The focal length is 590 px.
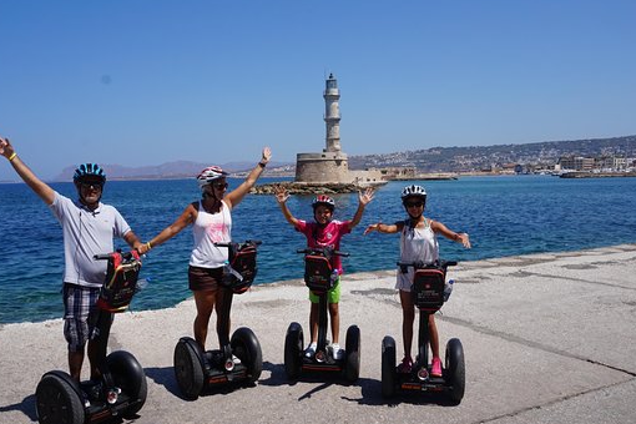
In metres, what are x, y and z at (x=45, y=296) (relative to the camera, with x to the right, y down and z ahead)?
(-7.40, 2.29, 15.86)

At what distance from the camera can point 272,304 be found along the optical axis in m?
8.60

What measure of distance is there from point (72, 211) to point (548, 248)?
23.8 m

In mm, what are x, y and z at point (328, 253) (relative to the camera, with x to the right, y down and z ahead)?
(93, 372, 5274)

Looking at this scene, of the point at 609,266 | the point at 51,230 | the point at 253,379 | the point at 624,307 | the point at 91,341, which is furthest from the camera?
the point at 51,230

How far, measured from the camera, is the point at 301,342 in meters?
5.56

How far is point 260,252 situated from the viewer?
25.0 meters

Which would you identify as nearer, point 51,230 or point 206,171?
point 206,171

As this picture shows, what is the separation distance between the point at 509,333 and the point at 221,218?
3857 mm

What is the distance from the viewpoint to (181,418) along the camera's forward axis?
461cm

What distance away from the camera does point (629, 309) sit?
8.14m

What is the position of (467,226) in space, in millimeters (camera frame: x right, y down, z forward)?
(9393, 906, 37652)

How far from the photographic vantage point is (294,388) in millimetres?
5305

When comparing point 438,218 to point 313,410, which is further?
point 438,218

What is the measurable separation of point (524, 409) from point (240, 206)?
6682 centimetres

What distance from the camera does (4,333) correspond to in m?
6.92

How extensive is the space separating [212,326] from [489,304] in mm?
3931

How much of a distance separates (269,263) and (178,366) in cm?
1649

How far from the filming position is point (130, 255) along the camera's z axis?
14.1 ft

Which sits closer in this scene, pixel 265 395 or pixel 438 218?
pixel 265 395

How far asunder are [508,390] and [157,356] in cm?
353

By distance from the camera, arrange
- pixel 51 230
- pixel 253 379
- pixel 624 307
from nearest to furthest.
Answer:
pixel 253 379 → pixel 624 307 → pixel 51 230

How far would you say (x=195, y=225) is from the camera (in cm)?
508
